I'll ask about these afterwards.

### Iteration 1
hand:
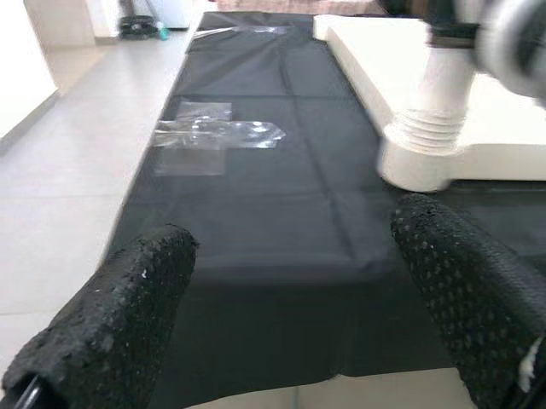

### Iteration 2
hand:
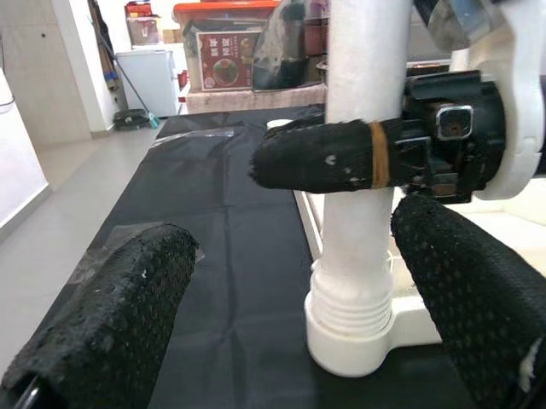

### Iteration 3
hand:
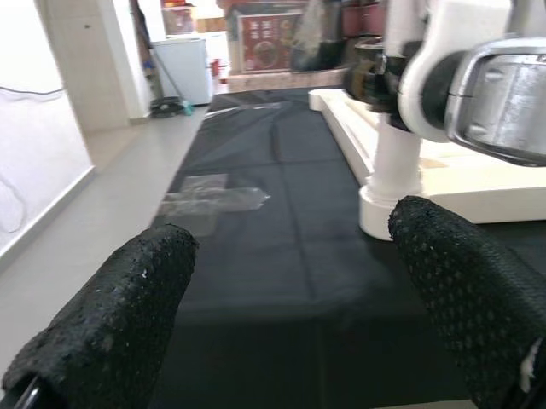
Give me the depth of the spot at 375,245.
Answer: 283 mm.
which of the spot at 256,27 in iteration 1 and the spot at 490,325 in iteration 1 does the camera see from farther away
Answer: The spot at 256,27 in iteration 1.
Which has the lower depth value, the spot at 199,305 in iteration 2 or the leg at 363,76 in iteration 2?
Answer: The leg at 363,76 in iteration 2.
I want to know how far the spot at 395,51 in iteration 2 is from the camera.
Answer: 140 mm.
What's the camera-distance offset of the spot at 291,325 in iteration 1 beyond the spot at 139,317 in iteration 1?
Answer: 140 mm.
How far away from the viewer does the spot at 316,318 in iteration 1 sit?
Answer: 204 mm.
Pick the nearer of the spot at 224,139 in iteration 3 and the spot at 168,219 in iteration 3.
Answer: The spot at 168,219 in iteration 3.
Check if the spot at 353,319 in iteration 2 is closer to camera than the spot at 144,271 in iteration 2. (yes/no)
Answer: No.
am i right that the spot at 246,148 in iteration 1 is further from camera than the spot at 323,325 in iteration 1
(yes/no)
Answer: Yes.
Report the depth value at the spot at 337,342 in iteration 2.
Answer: 200 mm.
